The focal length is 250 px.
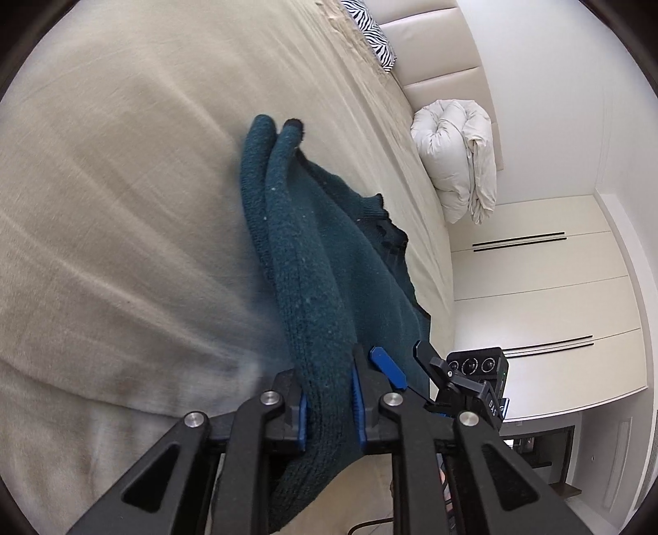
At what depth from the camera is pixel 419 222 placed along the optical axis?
26.06 inches

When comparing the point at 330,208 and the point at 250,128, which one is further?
the point at 330,208

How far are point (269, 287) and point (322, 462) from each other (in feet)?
0.344

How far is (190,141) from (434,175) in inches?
49.25

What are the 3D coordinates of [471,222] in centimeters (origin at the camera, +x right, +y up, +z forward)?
(137.4, 59.4, 211.0)

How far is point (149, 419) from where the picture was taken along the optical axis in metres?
0.075

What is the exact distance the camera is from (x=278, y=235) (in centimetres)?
11.8

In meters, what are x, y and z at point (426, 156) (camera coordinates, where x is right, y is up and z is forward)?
(0.460, 0.599, 1.020)

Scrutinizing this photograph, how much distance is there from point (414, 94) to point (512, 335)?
1795mm

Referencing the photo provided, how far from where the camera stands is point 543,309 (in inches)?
55.07

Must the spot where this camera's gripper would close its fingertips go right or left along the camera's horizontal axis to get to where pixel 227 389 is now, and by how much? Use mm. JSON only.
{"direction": "left", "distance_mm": 52}

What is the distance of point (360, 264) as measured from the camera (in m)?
0.232

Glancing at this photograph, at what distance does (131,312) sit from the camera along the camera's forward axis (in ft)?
0.258

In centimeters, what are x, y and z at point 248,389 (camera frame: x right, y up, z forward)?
(-4.5, -5.9, 12.6)

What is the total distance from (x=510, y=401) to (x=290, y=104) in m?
1.952

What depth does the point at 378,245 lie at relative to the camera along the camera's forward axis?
0.320 m

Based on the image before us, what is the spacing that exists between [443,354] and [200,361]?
0.810m

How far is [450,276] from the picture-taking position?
3.780ft

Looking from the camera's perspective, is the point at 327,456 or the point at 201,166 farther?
the point at 201,166

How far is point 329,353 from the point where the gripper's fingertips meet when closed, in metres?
0.034

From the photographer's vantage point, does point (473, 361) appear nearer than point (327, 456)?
No

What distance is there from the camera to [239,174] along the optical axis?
138 mm

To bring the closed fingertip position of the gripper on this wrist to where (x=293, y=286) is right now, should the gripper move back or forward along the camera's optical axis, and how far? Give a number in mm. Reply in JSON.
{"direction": "back", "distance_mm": 23}

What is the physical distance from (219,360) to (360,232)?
0.179 meters

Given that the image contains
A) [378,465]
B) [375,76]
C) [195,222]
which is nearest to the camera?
[195,222]

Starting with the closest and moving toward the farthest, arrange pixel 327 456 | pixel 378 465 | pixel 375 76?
pixel 327 456 → pixel 378 465 → pixel 375 76

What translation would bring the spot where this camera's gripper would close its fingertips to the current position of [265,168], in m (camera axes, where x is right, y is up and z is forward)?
(-0.039, 0.105, 0.009)
